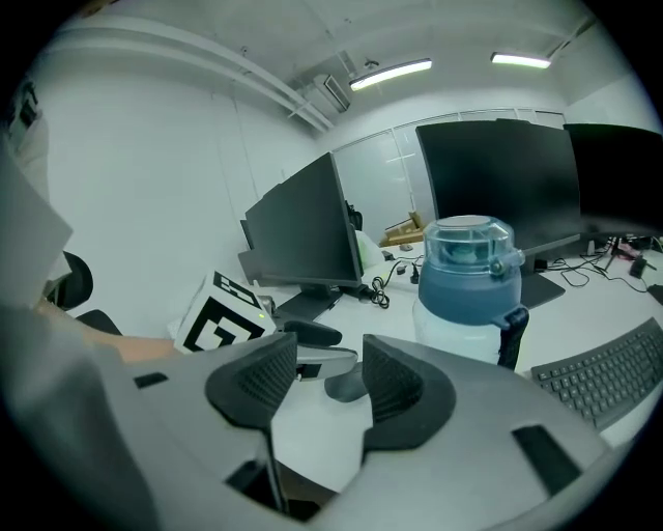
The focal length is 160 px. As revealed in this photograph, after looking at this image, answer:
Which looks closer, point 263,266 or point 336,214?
point 336,214

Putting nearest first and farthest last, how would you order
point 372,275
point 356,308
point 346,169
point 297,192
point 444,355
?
point 444,355, point 297,192, point 356,308, point 372,275, point 346,169

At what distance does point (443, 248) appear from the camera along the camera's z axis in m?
0.080

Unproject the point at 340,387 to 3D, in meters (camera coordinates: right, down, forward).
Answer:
(0.015, 0.210, 0.216)

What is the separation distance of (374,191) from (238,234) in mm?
2209

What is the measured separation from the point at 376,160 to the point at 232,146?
2.152 m

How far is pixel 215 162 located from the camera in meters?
1.069

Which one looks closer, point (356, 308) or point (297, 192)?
point (297, 192)

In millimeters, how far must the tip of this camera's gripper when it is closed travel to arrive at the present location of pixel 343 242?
272

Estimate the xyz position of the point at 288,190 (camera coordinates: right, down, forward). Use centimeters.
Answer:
(-12.4, -20.4, 42.6)

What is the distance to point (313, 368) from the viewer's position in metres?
0.141

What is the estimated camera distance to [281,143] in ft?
5.954

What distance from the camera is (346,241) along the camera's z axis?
0.353 m

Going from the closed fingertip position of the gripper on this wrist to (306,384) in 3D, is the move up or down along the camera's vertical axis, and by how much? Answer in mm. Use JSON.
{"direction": "down", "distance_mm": 192}

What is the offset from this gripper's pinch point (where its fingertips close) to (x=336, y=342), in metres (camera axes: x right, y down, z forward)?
(0.015, 0.083, 0.133)

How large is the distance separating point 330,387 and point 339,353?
120 mm

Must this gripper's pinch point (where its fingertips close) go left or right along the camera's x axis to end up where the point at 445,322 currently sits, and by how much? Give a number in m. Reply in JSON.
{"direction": "right", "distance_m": 0.074}

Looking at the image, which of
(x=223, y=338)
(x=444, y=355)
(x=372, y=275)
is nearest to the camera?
(x=444, y=355)

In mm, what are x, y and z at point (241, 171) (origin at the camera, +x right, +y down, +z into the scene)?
(-885, -879, 1308)

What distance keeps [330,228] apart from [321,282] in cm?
16.5

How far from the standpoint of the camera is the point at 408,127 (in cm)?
192.4

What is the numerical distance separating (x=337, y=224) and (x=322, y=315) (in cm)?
30.1

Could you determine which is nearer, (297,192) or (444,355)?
(444,355)

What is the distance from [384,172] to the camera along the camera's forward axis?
233.5 cm

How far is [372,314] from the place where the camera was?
433 mm

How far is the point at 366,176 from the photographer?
2.486 metres

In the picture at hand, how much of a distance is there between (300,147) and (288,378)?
9.477 ft
